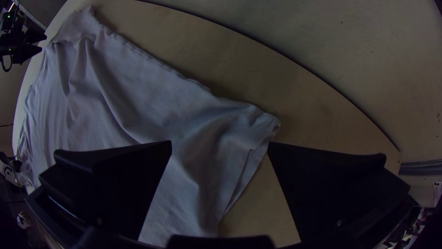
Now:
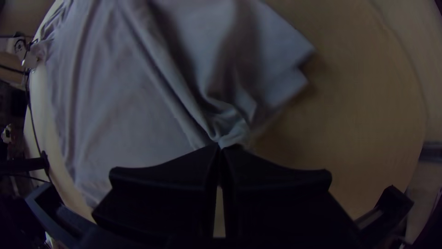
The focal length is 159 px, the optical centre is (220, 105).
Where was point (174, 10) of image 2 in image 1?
hidden
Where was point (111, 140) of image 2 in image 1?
out of view
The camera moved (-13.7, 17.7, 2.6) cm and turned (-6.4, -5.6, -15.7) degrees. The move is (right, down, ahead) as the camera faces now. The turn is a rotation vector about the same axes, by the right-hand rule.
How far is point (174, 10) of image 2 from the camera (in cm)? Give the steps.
In image 1: hidden, so can't triangulate
Depth ≈ 16.1 cm
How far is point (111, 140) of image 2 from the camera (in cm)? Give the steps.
In image 1: out of view, so can't triangulate
Depth ≈ 15.6 cm
